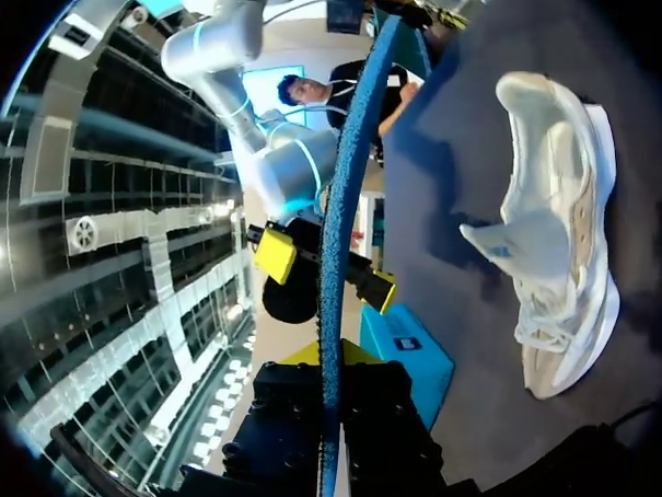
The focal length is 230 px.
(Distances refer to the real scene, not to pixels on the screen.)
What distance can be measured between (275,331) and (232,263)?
444.4cm

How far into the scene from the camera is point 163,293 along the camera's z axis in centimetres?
389.5

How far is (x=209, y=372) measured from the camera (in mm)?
5102

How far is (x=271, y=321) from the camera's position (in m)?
2.755

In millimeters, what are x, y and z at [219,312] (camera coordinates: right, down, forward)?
(-3329, 1896, 6147)

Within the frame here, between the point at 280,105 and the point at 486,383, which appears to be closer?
the point at 486,383

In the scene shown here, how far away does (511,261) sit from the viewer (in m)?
0.106

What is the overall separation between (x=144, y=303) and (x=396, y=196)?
511.4 cm

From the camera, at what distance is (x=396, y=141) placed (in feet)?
2.476

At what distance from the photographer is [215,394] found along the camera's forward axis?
4544 mm

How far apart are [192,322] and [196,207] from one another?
296.1cm

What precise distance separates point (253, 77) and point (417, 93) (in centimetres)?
143.0

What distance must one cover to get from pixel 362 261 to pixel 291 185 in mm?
195

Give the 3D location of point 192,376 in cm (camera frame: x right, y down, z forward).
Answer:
(-348.7, 316.9, 437.1)

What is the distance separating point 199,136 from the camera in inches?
185.37

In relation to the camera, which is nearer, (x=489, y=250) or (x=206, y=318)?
(x=489, y=250)

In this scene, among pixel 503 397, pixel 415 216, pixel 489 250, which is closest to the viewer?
pixel 489 250

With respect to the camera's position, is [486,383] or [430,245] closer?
[486,383]

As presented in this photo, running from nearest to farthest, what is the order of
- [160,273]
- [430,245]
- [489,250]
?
[489,250] → [430,245] → [160,273]

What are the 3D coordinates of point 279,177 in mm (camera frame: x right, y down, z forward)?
(-82, -112, 350)

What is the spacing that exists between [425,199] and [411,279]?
0.241 metres

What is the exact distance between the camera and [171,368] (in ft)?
12.796

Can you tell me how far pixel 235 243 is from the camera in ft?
21.608
